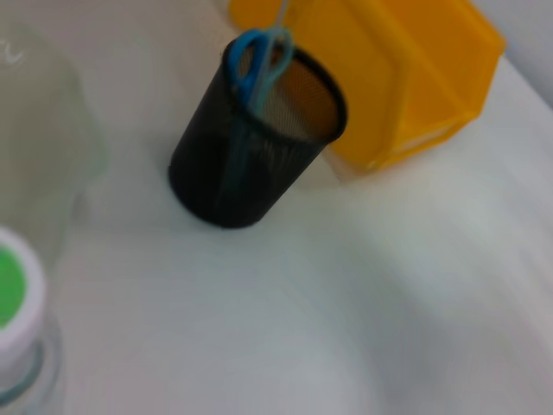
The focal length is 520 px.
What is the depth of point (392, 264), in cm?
41.0
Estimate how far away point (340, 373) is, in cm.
33.8
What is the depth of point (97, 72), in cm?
37.5
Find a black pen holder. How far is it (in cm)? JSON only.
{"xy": [251, 147], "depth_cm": 29.4}
